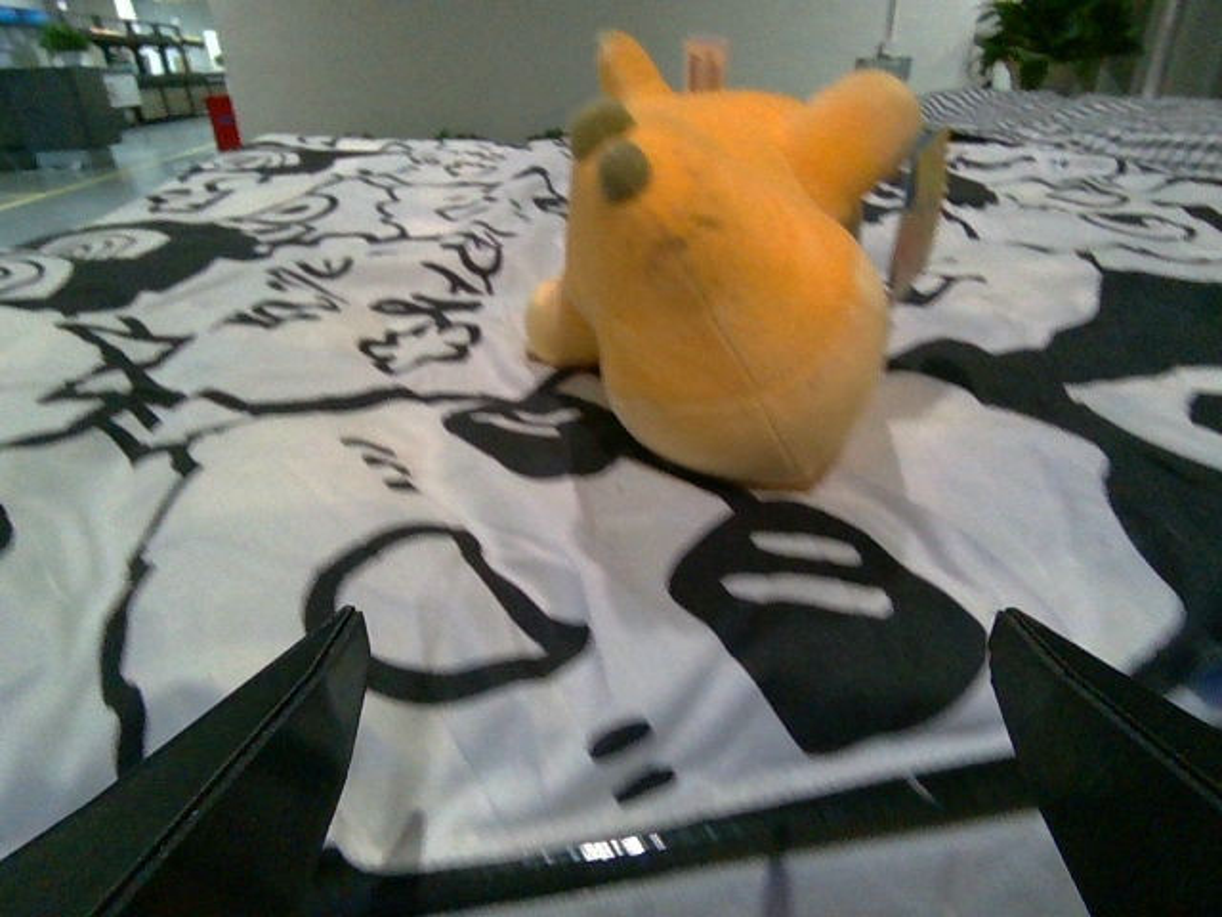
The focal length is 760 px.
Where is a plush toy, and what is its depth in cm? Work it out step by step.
Position in the image: (722, 297)
Edges: (568, 239), (885, 289)
Size in the image = sqrt((885 - 568)**2 + (289 - 239)**2) = 321 px
Actual size ~ 10.2 cm
Distance from the camera = focal length * actual size / size in the image = 760 * 10.2 / 321 = 24.1 cm
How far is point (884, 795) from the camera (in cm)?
18.2
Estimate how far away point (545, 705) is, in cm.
19.1
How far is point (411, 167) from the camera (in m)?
0.966
